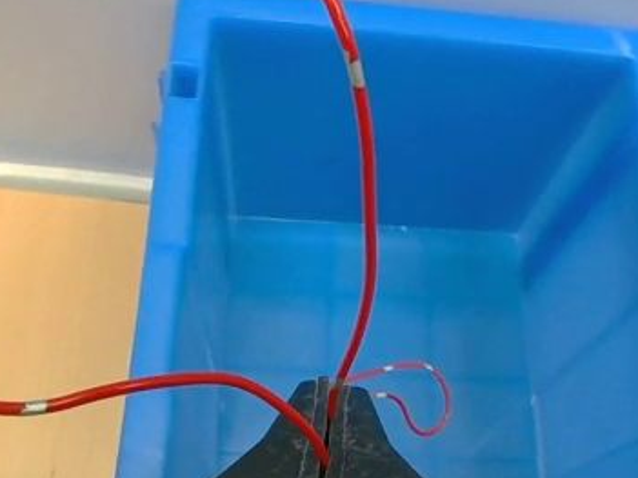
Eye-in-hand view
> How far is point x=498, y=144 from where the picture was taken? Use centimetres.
25.7 centimetres
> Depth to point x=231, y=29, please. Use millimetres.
217 millimetres
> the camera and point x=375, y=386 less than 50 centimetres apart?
Yes
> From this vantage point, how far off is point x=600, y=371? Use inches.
8.7 inches
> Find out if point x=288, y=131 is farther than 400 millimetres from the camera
No
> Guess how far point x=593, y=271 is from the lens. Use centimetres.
23.5 centimetres
